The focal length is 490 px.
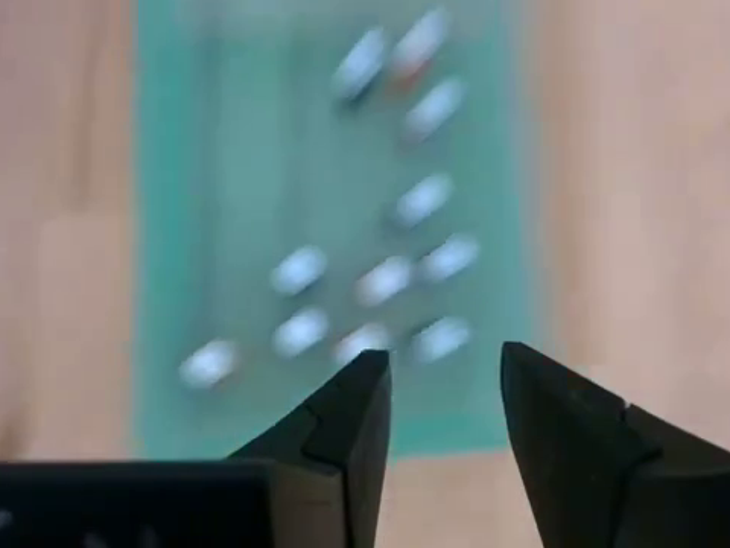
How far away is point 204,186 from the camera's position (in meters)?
0.280

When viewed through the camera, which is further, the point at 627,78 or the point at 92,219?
the point at 627,78

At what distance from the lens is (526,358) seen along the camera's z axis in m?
0.093

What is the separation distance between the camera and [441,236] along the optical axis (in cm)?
28.9

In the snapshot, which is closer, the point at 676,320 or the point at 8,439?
the point at 8,439

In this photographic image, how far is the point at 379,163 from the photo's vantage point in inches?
11.52

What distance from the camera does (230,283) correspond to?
10.77 inches

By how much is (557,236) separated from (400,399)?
138 mm

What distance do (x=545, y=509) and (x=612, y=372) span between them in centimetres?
24.3

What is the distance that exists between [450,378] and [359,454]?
0.737ft

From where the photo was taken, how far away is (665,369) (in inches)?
11.55

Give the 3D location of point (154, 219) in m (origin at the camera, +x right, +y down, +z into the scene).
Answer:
(-0.113, -0.029, 0.273)

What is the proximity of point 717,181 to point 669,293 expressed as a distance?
8.8cm

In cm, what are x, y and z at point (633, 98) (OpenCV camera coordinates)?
(18.0, -11.8, 31.6)

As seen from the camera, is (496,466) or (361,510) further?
(496,466)

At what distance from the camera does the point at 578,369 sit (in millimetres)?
288

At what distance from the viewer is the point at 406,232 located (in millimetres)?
288
